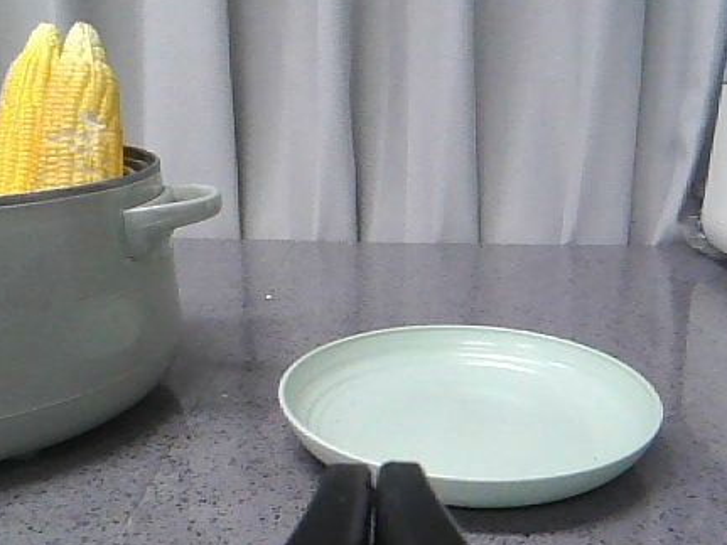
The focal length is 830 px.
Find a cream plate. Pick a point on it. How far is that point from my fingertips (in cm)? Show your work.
Where the fingertips would meet: at (377, 528), depth ≈ 12.0 cm
Cream plate: at (513, 417), depth ≈ 45.8 cm
Ahead = object depth − fingertip depth = 45.8 − 12.0 = 33.8 cm
Right of the fingertips ≈ 7.5 cm
Down from the fingertips ≈ 2.4 cm
Distance = √(ahead² + right² + down²) = √(33.8² + 7.5² + 2.4²) = 34.7 cm
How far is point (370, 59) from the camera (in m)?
0.841
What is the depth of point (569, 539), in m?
0.361
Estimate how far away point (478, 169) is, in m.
0.871
